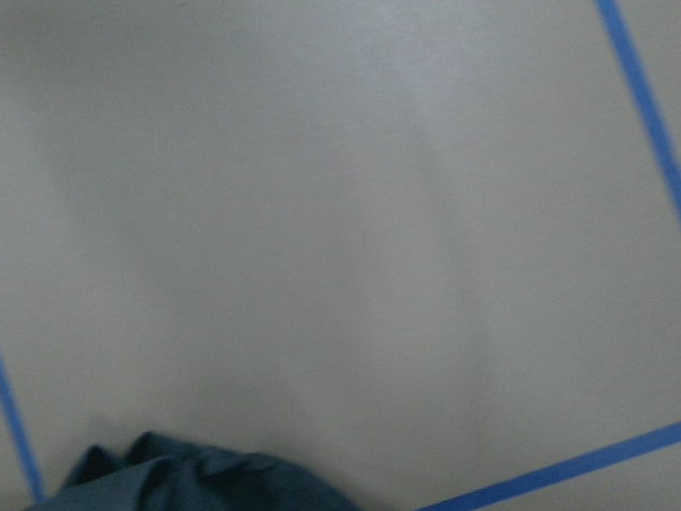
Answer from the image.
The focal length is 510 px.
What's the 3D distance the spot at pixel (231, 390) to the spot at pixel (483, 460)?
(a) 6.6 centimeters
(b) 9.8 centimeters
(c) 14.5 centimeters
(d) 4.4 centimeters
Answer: (c)
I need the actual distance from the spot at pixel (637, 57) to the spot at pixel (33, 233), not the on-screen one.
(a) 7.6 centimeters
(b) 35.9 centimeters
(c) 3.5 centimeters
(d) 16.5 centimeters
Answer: (b)
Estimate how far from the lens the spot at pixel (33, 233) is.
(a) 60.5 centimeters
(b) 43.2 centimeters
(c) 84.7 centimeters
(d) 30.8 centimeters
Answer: (d)
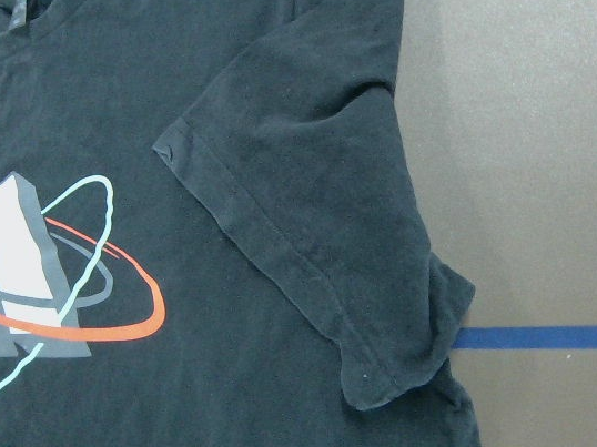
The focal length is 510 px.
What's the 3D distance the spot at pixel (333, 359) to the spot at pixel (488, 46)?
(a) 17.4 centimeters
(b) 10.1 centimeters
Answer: (a)
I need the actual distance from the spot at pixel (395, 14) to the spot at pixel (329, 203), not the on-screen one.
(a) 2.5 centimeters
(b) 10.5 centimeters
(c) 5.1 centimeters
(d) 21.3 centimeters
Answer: (b)
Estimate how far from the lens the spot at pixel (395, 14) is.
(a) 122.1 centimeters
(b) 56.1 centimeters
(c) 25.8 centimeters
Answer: (c)
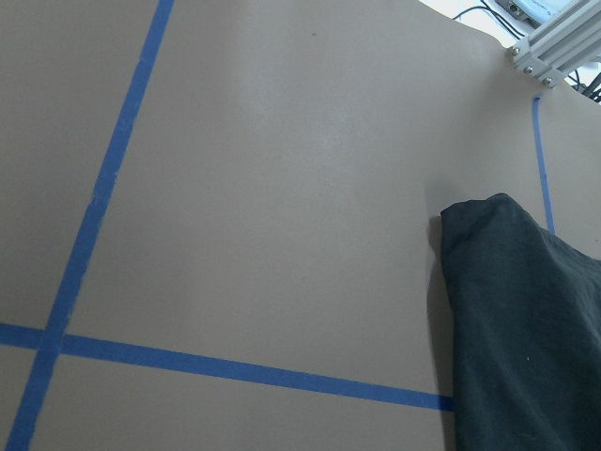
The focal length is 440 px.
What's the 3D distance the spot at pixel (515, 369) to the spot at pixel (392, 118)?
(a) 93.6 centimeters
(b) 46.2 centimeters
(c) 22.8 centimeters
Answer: (c)
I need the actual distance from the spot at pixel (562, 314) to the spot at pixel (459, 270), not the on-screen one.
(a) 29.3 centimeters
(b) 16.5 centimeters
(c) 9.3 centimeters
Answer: (c)
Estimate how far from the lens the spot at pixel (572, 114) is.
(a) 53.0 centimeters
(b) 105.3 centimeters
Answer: (a)
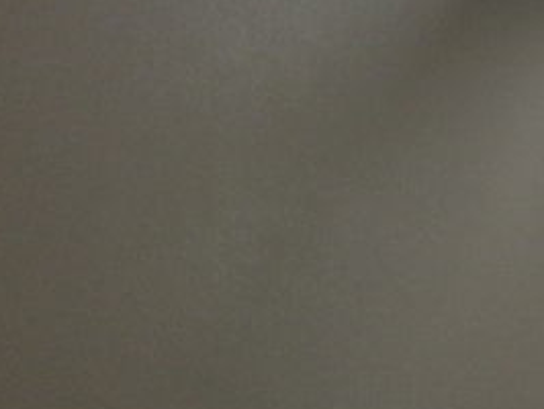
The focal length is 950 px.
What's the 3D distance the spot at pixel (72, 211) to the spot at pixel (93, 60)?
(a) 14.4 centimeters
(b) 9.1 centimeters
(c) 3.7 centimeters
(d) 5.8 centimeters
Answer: (d)
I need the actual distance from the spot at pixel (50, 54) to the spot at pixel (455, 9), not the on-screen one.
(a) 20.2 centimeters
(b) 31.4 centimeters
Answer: (a)
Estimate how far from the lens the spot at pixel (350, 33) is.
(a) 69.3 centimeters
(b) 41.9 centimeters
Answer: (b)
